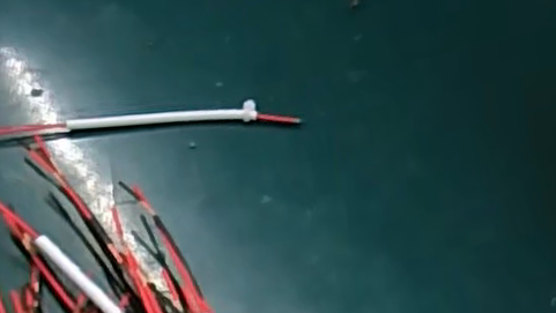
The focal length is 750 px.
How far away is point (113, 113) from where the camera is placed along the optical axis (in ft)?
1.023

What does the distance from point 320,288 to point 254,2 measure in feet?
0.506

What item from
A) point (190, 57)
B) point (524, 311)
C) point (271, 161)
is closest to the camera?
point (524, 311)

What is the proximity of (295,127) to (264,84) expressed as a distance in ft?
0.087

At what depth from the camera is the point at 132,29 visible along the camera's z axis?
1.127 feet

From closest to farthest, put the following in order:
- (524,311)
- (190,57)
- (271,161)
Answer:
(524,311) → (271,161) → (190,57)

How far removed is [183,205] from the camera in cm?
28.9

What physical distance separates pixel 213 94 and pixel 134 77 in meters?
0.034

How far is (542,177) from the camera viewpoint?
301 mm

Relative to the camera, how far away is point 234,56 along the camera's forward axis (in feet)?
1.106

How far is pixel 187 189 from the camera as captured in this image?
293mm

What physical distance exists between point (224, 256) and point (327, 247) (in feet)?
0.122

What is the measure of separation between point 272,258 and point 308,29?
12.1 centimetres

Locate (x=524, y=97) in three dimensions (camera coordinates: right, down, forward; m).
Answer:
(0.109, -0.026, 0.324)

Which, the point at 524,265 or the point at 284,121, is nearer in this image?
the point at 524,265

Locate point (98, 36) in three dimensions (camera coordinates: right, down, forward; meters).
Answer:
(-0.079, -0.053, 0.337)

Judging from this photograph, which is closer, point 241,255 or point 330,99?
point 241,255

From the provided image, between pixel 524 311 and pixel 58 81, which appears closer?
pixel 524 311

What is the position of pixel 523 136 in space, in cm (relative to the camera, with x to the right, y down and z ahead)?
(10.5, -0.8, 31.3)

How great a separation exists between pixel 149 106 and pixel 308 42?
7.9 centimetres

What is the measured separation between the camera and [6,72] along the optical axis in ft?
1.047

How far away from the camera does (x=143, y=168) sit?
300 millimetres

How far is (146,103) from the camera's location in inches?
12.39
